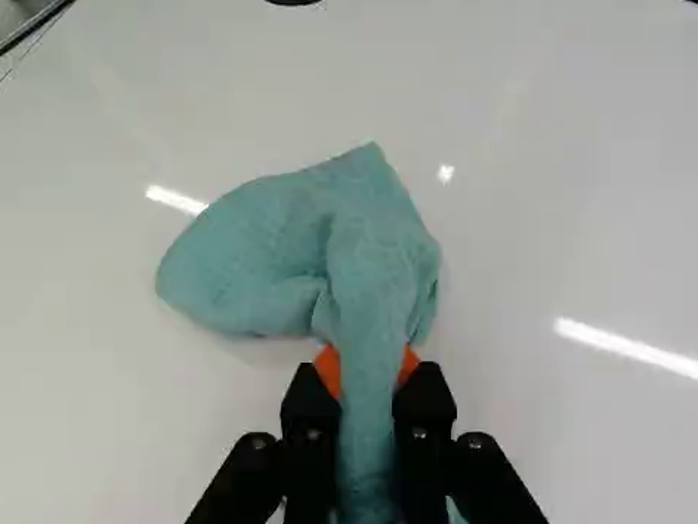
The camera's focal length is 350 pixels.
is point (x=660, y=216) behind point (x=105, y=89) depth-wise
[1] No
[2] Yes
1
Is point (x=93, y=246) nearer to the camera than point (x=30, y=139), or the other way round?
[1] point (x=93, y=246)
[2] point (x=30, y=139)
1
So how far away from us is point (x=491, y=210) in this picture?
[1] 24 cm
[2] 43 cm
1
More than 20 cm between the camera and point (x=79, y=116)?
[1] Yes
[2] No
1
